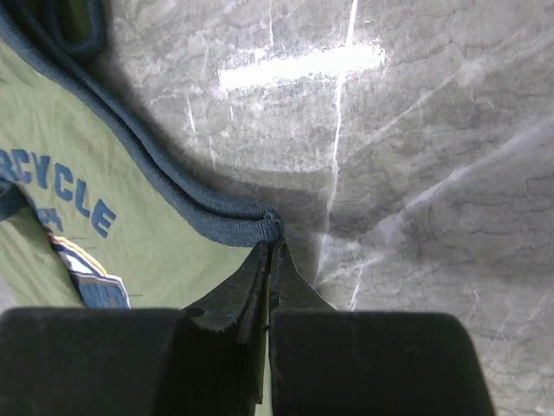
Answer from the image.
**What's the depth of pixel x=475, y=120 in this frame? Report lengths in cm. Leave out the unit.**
11.3

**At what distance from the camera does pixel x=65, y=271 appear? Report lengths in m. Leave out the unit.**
0.284

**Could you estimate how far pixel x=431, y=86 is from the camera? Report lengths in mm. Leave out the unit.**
115

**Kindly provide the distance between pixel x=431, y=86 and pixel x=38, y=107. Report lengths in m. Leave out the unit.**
0.231

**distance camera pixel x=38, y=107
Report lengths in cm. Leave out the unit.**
21.5

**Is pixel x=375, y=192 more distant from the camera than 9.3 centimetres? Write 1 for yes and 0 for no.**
1

